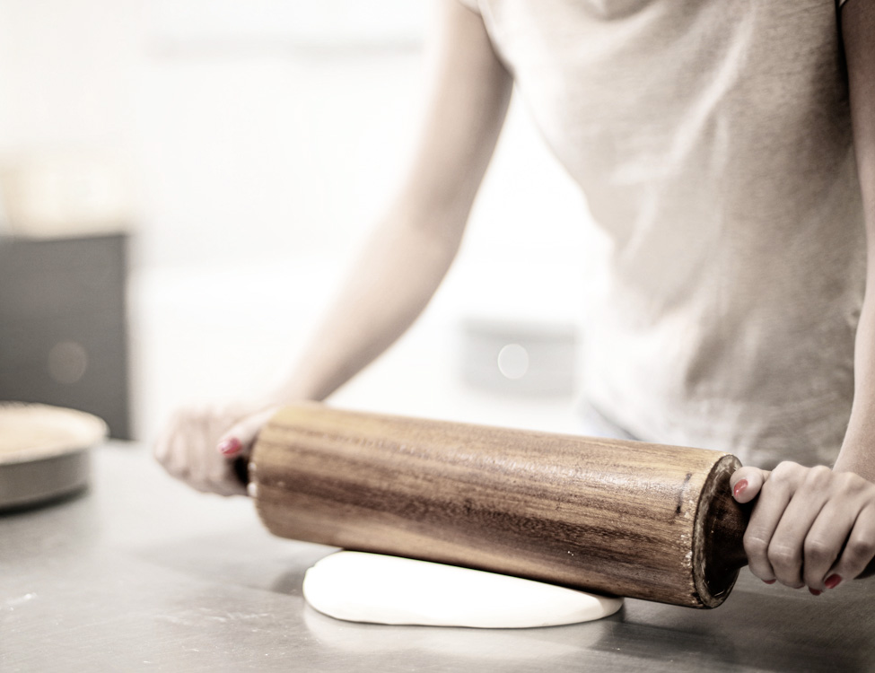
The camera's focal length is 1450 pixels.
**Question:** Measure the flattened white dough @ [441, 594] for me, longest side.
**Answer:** 19 centimetres.

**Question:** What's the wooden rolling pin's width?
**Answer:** 9 centimetres.

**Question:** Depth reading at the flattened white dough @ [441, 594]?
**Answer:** 88 centimetres.

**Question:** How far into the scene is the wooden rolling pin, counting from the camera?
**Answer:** 87 centimetres.

